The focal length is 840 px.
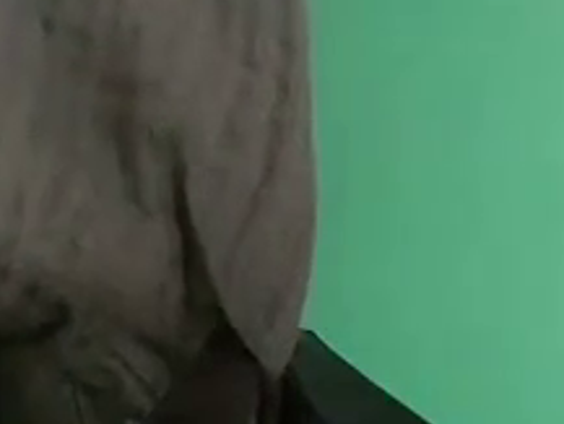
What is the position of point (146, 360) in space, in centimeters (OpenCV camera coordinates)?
(-2.0, 2.1, 11.8)

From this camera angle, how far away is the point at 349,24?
0.239 metres

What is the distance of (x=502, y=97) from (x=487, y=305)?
2.34 inches

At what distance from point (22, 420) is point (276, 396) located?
0.056 metres

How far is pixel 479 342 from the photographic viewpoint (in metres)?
0.252

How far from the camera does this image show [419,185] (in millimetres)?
246

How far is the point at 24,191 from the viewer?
0.433 feet

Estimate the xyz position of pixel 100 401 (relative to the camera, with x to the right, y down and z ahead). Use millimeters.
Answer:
(-27, 28, 123)

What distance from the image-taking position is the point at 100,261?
124mm

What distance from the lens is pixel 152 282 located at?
0.120 m

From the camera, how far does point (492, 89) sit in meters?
0.249

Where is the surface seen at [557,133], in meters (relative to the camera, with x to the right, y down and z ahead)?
(0.077, -0.022, 0.254)

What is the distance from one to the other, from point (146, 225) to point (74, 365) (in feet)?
0.080

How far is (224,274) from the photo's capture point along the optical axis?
0.374ft

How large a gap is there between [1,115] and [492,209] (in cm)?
15.7

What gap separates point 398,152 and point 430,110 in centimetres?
1.5

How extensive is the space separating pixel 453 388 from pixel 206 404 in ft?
0.596

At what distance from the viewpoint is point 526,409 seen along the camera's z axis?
10.08 inches
